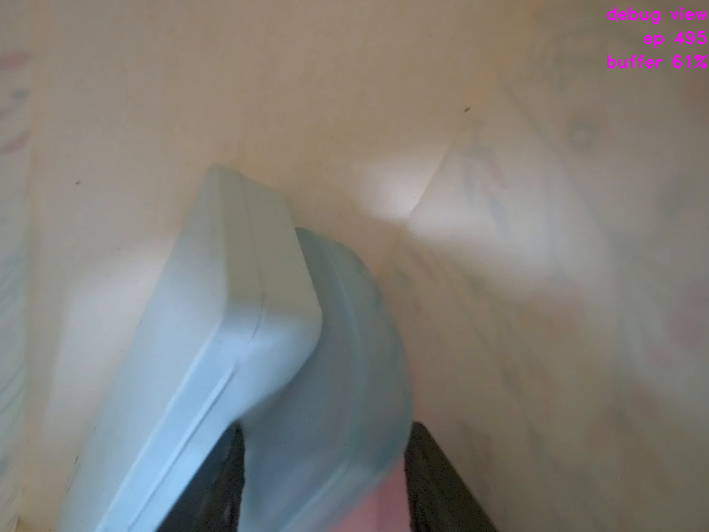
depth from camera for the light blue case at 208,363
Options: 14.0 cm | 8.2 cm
8.2 cm
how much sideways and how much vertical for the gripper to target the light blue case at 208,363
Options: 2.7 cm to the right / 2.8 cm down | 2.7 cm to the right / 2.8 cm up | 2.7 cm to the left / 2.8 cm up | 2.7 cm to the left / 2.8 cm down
2.7 cm to the left / 2.8 cm up
